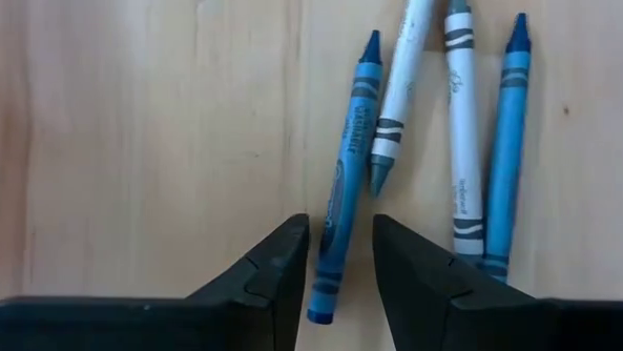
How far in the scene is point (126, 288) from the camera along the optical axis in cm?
10.3

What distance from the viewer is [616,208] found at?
0.388 ft

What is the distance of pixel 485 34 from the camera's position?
0.113m

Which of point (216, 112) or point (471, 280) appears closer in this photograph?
point (471, 280)

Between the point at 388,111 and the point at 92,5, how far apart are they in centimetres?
9.5

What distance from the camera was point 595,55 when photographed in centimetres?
11.7

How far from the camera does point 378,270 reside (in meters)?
0.096

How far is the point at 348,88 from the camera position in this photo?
0.358 feet

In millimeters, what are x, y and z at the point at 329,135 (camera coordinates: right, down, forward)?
(6, -13, 109)

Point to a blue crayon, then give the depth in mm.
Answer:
(347,181), 102 mm

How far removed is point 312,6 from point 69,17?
2.90 inches

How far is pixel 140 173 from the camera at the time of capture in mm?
103

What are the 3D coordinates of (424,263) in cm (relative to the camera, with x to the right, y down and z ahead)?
(2.4, 1.8, 7.2)

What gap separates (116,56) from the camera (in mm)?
102

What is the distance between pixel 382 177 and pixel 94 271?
0.303 ft

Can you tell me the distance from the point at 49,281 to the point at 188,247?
0.042m

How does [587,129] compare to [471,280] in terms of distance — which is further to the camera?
[587,129]

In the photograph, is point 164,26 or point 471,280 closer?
point 471,280
